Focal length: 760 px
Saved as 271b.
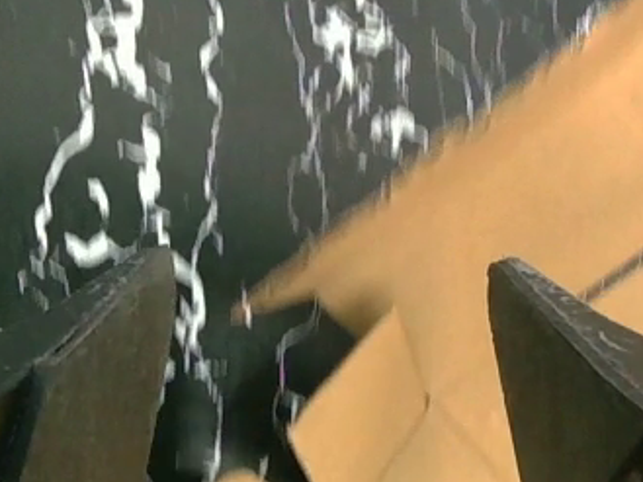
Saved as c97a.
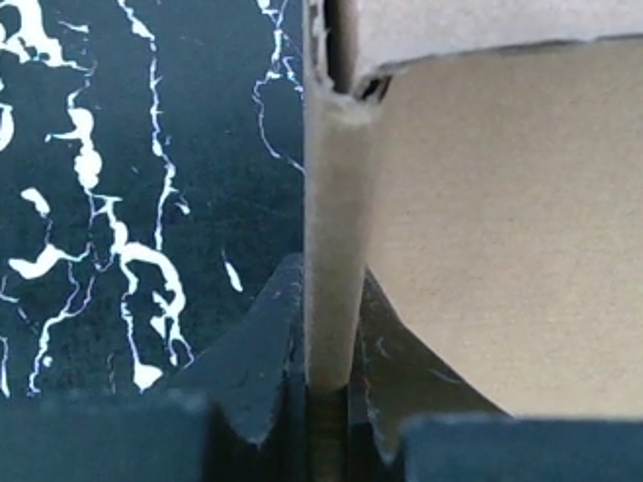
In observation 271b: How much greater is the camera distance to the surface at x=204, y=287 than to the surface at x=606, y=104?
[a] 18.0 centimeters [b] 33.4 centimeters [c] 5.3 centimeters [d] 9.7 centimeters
c
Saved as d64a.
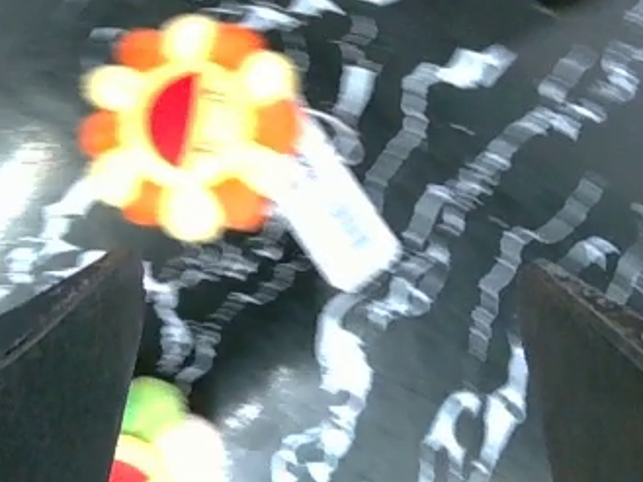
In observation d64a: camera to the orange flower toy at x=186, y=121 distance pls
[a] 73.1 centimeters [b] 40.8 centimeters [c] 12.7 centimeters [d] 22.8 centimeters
d
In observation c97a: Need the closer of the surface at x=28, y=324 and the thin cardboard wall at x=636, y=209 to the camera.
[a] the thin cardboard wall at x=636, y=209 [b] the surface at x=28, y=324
a
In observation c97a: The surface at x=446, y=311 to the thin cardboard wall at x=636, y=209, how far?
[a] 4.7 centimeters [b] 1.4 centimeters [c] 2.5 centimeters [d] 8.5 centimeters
a
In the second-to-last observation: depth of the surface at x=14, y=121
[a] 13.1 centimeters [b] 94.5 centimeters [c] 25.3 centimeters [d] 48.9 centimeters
c
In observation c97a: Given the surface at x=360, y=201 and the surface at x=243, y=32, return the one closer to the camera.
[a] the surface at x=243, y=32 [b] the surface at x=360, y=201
b
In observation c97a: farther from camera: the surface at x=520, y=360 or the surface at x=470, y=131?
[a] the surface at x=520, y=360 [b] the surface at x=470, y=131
a
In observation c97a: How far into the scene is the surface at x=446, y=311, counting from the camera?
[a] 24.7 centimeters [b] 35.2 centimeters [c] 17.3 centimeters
c
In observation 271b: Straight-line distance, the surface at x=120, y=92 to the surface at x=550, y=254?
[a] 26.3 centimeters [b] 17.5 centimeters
b
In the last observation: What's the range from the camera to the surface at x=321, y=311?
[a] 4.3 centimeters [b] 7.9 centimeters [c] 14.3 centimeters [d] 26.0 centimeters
d
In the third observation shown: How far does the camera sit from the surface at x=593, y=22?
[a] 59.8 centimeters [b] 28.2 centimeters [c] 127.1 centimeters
b
